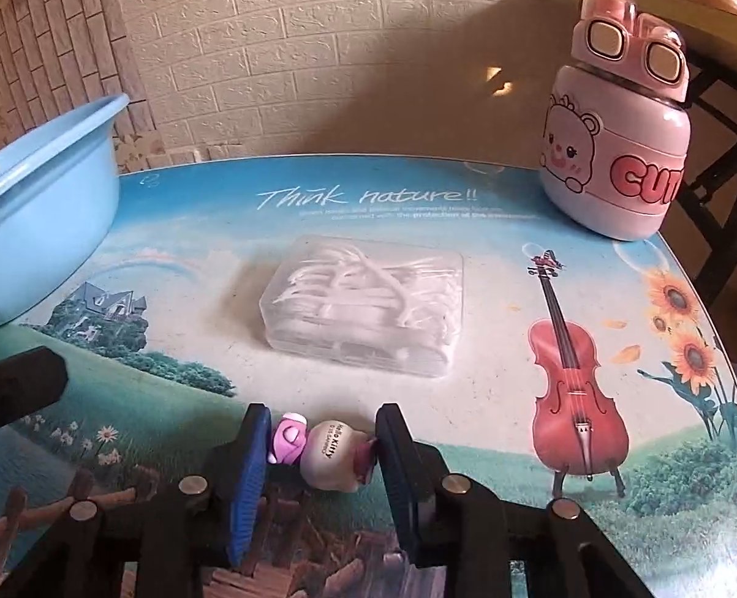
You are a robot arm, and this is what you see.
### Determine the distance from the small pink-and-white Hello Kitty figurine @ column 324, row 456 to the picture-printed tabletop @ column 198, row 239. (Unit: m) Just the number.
0.173

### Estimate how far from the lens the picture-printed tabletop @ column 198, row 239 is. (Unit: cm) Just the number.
22.0

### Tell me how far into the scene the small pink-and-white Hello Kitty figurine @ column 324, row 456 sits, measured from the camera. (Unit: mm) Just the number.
104

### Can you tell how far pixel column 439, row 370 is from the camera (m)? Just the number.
0.142

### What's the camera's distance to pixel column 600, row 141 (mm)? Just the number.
174

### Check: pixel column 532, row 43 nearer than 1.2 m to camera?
Yes

